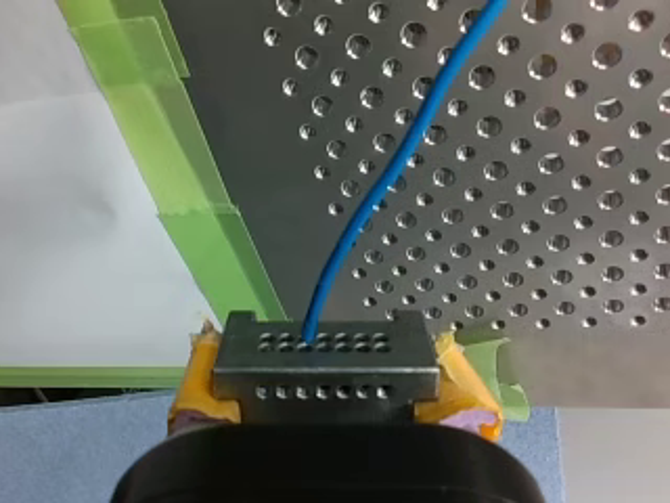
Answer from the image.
1. Guess how far the spot at (204, 269) is from the lens. Don't use digits.
Thirteen inches.
2. Tell me how far into the scene the spot at (352, 319) sits, measured from the camera. Don't use digits.
Thirteen inches.
3. how far apart the spot at (204, 269) and the spot at (553, 436)
Don't use digits.
Ten inches.
4. Where along the depth axis is the spot at (553, 290), counting from the camera? Don't use digits.
Eleven inches.
5. Tell me: the spot at (97, 395) or the spot at (231, 66), which is nearer the camera?
The spot at (231, 66).
6. farther from camera: the spot at (553, 436) or the spot at (409, 279)?
The spot at (553, 436).
